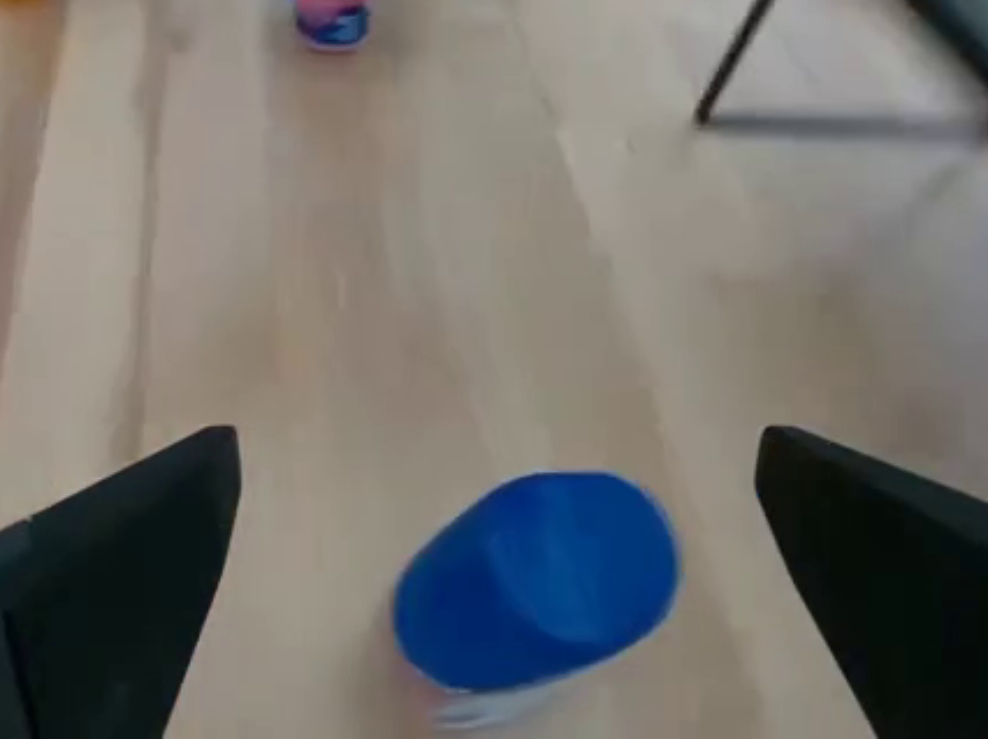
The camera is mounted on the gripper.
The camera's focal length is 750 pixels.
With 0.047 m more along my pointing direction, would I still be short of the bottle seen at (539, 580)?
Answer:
No
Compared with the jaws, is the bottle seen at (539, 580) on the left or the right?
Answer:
Right, no doubt.
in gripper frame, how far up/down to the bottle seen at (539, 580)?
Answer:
Move 0.044 m down.
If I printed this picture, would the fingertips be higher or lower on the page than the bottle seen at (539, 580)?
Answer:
The fingertips are higher in the picture.
